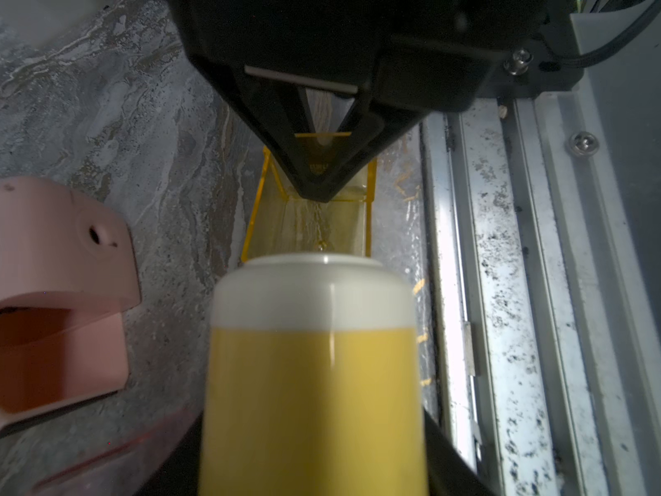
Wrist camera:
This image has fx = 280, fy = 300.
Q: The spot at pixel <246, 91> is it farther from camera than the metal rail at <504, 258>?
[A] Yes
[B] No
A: [B] No
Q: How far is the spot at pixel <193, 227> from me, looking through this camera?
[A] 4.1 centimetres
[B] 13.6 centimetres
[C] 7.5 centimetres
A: [B] 13.6 centimetres
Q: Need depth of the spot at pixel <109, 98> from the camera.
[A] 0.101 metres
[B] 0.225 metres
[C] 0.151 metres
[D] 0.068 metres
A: [C] 0.151 metres
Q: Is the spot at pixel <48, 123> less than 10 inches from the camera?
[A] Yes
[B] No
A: [A] Yes
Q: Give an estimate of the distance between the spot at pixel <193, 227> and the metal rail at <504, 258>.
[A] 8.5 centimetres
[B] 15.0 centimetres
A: [B] 15.0 centimetres
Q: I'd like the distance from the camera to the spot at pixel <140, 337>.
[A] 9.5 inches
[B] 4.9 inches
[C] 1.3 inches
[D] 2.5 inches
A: [B] 4.9 inches
